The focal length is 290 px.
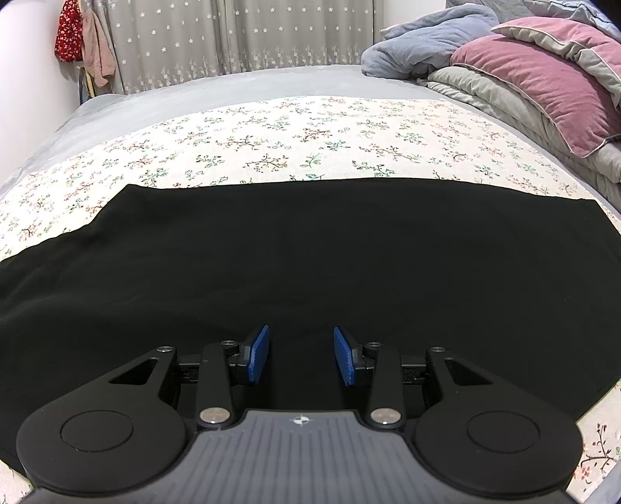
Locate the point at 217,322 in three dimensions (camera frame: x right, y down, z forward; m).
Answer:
(-0.050, 0.035, 0.158)

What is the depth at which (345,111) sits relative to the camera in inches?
18.24

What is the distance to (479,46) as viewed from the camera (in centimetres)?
48.6

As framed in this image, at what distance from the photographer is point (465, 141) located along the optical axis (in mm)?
380

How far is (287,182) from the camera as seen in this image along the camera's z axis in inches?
10.17

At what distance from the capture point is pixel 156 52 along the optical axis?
4.605 feet

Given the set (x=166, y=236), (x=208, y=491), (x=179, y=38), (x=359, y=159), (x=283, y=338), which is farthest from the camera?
(x=179, y=38)

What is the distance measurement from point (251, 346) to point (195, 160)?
11.39 inches

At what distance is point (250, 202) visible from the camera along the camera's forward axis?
0.239m

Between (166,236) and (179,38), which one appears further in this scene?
(179,38)

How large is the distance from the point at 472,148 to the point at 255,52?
6.249ft

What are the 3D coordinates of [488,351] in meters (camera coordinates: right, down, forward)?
(0.108, 0.053, 0.137)

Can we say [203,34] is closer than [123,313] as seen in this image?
No

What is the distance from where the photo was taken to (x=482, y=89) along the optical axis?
20.31 inches

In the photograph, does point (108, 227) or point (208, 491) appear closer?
point (208, 491)

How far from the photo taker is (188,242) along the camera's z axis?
206mm

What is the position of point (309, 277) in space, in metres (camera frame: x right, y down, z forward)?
(0.003, 0.010, 0.181)

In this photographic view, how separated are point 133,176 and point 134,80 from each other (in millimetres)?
1991

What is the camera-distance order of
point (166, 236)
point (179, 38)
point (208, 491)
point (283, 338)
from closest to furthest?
point (208, 491) < point (283, 338) < point (166, 236) < point (179, 38)

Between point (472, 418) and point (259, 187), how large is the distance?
0.798 ft

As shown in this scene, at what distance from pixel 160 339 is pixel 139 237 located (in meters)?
0.108

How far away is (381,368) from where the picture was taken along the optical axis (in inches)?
3.17

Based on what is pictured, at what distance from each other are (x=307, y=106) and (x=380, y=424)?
53.2 centimetres
